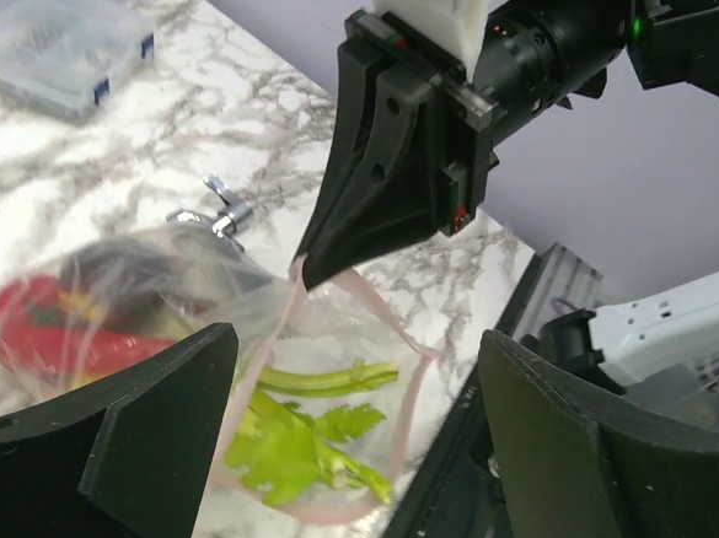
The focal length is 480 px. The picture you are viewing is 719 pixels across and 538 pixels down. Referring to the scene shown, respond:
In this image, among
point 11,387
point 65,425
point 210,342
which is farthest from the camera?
point 11,387

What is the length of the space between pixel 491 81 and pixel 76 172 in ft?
1.580

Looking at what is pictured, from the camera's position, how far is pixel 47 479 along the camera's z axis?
0.065 metres

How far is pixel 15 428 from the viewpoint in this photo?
71mm

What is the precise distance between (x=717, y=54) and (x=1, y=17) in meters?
0.743

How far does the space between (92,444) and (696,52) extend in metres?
0.259

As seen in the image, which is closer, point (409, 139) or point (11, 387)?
point (409, 139)

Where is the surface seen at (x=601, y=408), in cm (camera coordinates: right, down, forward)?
(4.3, 2.5, 8.3)

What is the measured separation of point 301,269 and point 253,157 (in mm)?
427

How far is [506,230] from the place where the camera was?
74.7 centimetres

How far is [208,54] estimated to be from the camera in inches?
28.68

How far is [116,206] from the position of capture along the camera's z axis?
20.50 inches

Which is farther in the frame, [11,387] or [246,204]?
[246,204]

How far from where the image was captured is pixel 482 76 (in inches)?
8.37

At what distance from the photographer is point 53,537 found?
6.8cm

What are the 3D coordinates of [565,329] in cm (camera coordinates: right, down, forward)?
(20.2, 6.0, 46.3)

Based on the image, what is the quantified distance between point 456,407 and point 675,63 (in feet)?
1.320

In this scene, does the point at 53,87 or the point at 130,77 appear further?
the point at 130,77

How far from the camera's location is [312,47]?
789 mm

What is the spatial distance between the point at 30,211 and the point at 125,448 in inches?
19.53

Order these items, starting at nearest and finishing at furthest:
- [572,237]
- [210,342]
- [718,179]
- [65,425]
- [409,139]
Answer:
[65,425]
[210,342]
[409,139]
[718,179]
[572,237]

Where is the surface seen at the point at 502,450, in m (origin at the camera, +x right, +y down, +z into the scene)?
(0.036, 0.046, 0.119)

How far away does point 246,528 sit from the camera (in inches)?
15.29
